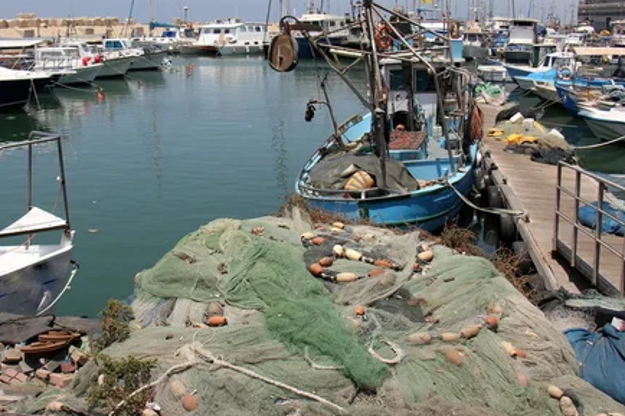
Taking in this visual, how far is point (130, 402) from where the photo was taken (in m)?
4.59

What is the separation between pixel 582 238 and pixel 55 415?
23.5 ft

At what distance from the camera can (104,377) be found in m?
4.78

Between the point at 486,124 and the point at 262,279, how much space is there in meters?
19.4

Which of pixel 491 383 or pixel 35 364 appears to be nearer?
pixel 491 383

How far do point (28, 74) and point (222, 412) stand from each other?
1220 inches

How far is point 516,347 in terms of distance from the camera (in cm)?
526

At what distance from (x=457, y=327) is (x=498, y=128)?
15834mm

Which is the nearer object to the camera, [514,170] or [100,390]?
[100,390]

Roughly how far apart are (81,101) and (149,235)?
24.3 meters

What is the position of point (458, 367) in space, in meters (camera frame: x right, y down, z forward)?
(0.99, 1.08, 4.95)

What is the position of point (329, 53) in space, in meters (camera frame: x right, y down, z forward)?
(0.32, -2.98, 13.77)

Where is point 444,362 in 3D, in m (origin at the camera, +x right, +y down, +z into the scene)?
(0.90, 1.06, 5.00)

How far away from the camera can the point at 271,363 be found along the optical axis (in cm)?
499

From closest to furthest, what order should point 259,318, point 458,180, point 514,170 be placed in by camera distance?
point 259,318 < point 458,180 < point 514,170

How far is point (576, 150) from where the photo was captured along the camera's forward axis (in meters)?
24.1

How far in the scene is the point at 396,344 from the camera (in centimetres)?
525

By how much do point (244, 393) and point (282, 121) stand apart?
24423 millimetres

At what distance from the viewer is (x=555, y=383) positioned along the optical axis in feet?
16.2

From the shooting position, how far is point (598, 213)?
25.6 feet

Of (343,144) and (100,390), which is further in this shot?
(343,144)

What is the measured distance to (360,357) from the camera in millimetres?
4911

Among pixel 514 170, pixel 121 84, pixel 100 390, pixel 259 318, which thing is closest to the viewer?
pixel 100 390
